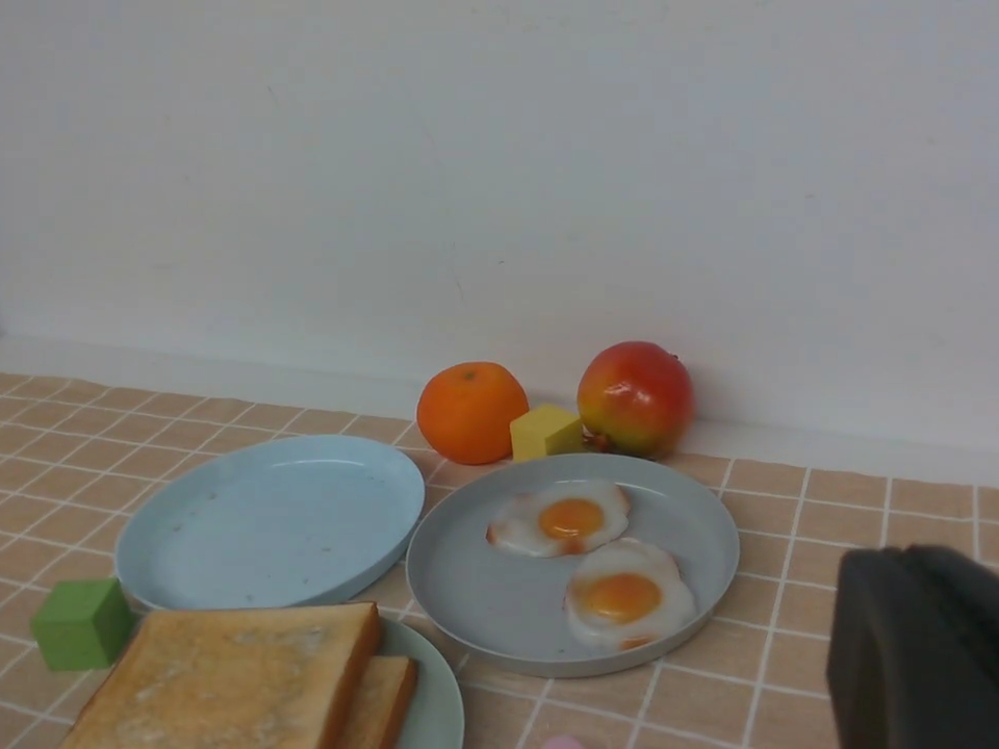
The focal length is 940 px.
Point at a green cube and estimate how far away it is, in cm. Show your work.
Pixel: (81, 625)
Edges: (79, 581), (84, 669)
Size in the image = sqrt((84 - 79)^2 + (669 - 581)^2) = 88 px
Real size: about 4.7 cm
Depth = focal length * real size / size in the image = 940 * 4.7 / 88 = 50.2 cm
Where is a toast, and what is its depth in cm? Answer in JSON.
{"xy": [234, 679], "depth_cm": 42.7}
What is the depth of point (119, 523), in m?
0.63
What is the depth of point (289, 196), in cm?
72.3
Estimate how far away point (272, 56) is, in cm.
66.9
